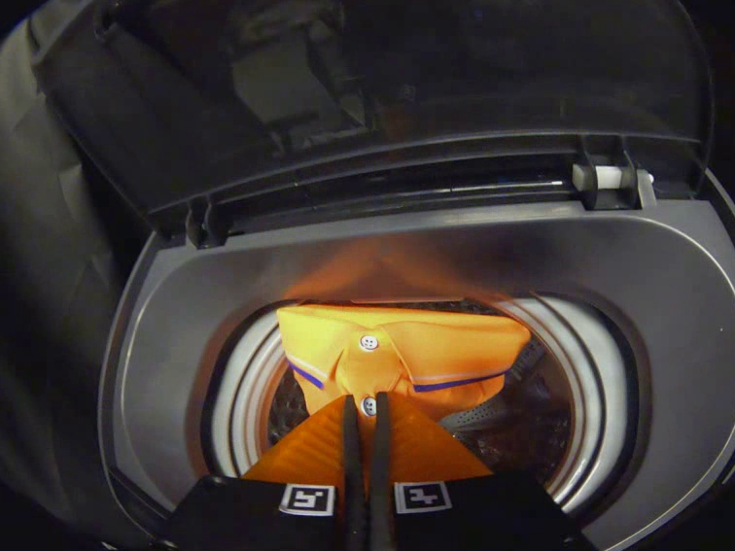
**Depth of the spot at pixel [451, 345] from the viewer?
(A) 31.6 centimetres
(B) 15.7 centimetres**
(B) 15.7 centimetres

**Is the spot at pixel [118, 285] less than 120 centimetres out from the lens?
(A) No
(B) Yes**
(B) Yes

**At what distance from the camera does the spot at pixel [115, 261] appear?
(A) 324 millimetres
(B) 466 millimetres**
(B) 466 millimetres

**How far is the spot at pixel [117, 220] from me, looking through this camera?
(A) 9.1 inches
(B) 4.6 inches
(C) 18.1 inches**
(C) 18.1 inches

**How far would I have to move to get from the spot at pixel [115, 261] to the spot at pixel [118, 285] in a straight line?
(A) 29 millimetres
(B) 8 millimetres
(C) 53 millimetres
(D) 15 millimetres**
(C) 53 millimetres

